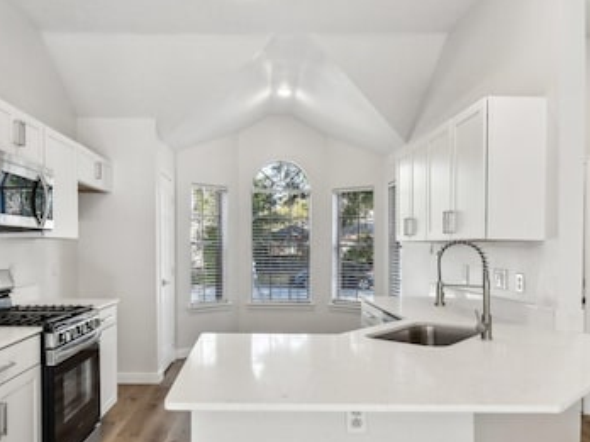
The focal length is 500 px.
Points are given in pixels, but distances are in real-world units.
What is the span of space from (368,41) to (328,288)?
10.9 feet

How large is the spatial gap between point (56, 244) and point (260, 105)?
288 centimetres

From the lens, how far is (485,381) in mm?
1638

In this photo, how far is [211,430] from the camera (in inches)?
62.6

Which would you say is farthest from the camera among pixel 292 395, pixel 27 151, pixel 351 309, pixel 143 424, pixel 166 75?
pixel 351 309

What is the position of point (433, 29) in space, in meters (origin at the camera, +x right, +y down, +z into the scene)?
(1.07, -1.49, 4.05)

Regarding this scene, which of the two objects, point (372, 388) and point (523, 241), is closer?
point (372, 388)

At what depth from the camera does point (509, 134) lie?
8.77ft

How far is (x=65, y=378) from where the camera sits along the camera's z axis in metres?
2.66

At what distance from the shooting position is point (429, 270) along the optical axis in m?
4.54

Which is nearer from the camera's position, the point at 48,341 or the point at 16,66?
the point at 48,341

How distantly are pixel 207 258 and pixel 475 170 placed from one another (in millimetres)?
4086

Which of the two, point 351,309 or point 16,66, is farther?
point 351,309

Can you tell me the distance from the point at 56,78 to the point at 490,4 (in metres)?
3.45

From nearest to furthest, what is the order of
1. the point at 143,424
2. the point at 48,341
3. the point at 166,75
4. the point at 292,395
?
the point at 292,395
the point at 48,341
the point at 143,424
the point at 166,75

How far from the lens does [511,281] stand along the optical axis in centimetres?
298

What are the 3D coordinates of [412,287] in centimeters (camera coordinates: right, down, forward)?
(116, 67, 502)

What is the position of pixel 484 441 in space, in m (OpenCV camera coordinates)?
(0.64, 0.76, 1.72)

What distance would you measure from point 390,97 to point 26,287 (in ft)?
11.4

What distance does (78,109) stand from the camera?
185 inches

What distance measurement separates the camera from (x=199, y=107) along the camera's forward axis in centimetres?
484

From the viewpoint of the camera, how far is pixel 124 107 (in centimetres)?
472

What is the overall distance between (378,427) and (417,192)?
240 centimetres
